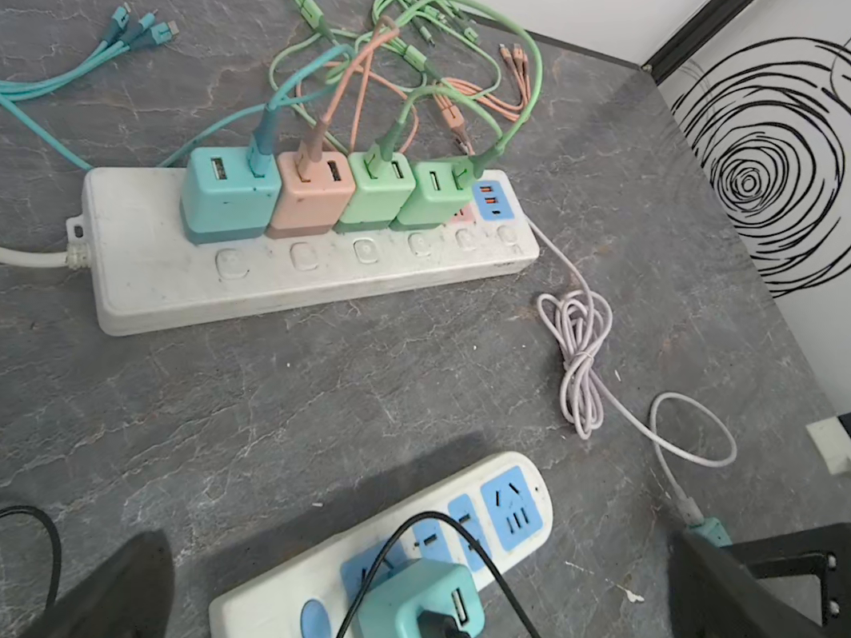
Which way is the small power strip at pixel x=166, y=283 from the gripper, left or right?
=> left
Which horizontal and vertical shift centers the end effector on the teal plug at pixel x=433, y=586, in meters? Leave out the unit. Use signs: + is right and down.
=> 0.005, 0.125
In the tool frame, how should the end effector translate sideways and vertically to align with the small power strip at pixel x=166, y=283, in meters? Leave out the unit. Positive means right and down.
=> -0.125, 0.046
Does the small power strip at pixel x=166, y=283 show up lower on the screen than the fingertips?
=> no
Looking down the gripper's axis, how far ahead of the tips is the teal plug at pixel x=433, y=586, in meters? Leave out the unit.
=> 0.073
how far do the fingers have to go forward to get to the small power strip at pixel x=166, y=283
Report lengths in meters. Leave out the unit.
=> 0.166
